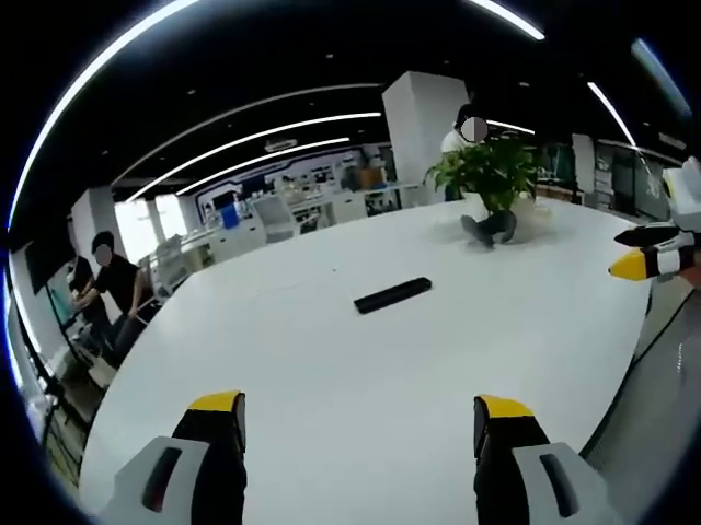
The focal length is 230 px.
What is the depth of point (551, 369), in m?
0.20
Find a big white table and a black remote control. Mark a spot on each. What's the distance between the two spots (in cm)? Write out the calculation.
Big white table: pixel (329, 372), depth ≈ 29.0 cm
Black remote control: pixel (392, 296), depth ≈ 41.8 cm
Offset across the image ≈ 13.6 cm
Depth offset = 41.8 − 29.0 = 12.8 cm
Distance = √(offset across the image² + depth offset²) = √(13.6² + 12.8²) = 18.7 cm
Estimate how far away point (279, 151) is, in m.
4.58
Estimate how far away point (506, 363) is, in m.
0.23
